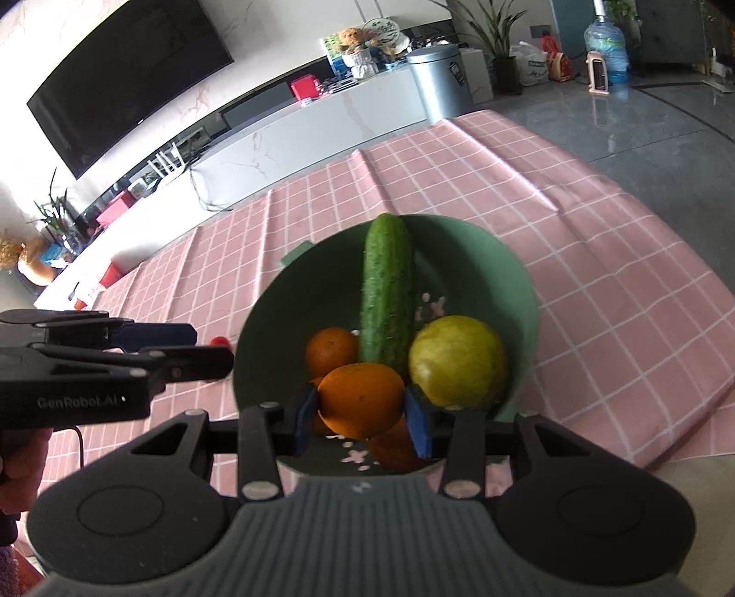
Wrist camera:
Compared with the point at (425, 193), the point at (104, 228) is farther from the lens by 130 cm.
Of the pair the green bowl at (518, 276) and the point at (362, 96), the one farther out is the point at (362, 96).
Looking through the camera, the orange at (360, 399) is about 13 cm away.
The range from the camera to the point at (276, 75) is 150 cm.
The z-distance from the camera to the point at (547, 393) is 21 cm.
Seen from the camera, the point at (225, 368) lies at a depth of 18 cm.
